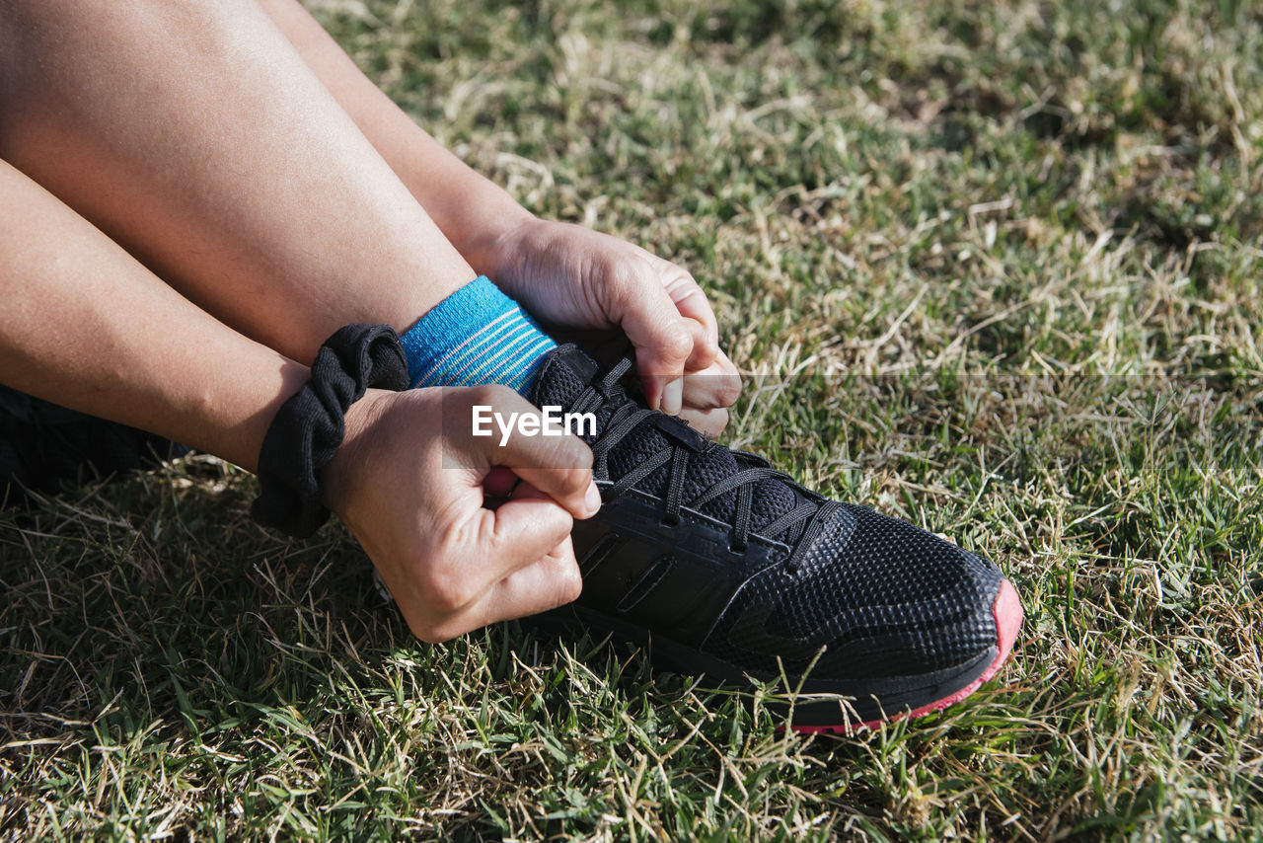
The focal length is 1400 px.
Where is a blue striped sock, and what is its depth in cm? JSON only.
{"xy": [477, 342], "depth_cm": 55.7}
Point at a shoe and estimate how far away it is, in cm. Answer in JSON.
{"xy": [771, 569], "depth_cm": 53.7}
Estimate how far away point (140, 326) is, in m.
0.491
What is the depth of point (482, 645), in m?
0.561
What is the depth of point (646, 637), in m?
0.554
